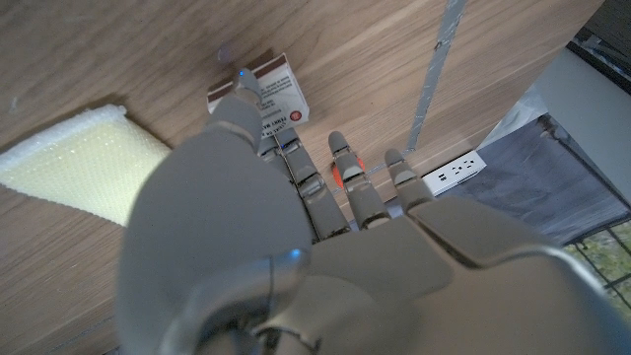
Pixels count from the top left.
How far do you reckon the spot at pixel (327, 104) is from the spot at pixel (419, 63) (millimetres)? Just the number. 92
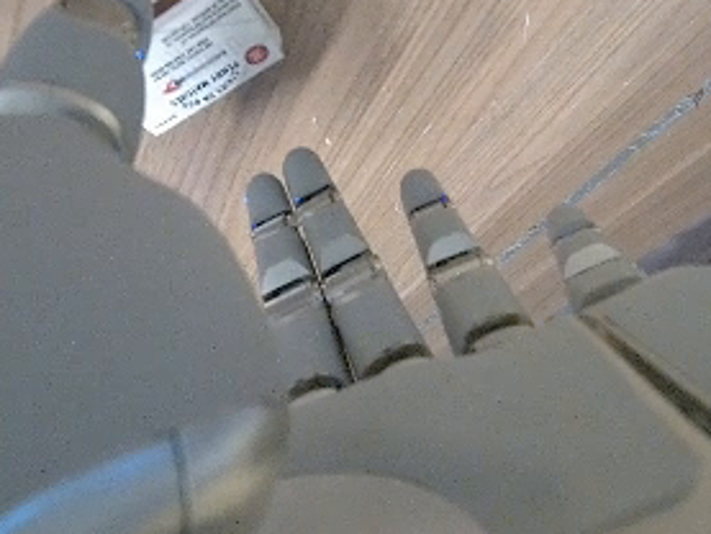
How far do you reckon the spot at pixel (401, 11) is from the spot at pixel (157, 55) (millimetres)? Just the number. 91
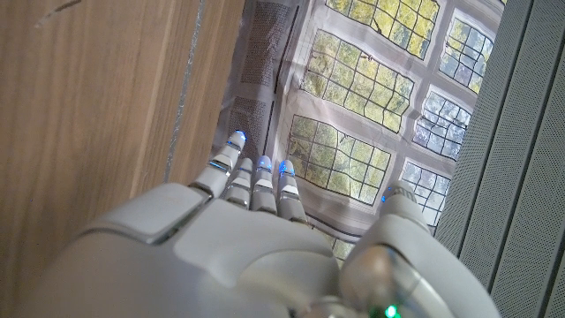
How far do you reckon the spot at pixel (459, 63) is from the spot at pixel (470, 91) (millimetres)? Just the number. 99
